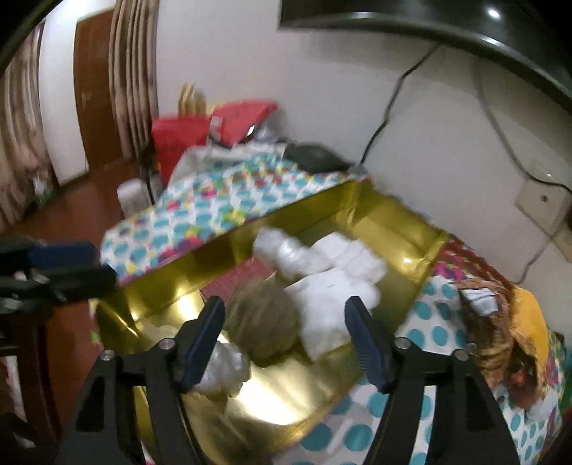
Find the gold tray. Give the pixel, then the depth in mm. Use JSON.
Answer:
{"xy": [390, 229], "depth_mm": 280}

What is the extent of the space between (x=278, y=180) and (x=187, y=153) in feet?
0.656

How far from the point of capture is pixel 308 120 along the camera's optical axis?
1.588 ft

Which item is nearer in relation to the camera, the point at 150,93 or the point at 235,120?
the point at 235,120

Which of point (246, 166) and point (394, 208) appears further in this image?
point (246, 166)

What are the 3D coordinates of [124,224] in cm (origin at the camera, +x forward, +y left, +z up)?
(26.9, 24.5, 2.7)

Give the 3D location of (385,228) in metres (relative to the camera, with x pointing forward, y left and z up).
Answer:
(0.286, -0.141, 0.019)

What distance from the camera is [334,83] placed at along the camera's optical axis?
378mm

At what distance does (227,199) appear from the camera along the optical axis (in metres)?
0.327

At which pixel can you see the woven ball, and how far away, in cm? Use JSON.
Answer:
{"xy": [263, 327], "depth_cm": 13.6}

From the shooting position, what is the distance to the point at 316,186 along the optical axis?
0.374 m

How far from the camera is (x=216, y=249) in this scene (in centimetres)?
19.1

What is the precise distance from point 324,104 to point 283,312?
468 mm

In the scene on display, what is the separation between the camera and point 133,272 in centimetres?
21.0

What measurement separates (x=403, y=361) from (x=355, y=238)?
22.6 cm

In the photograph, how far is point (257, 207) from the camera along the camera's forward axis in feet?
1.037

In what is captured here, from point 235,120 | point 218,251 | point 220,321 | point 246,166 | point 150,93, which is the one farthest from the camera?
point 150,93

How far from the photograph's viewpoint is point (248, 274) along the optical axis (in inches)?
7.13

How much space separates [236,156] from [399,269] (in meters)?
0.365
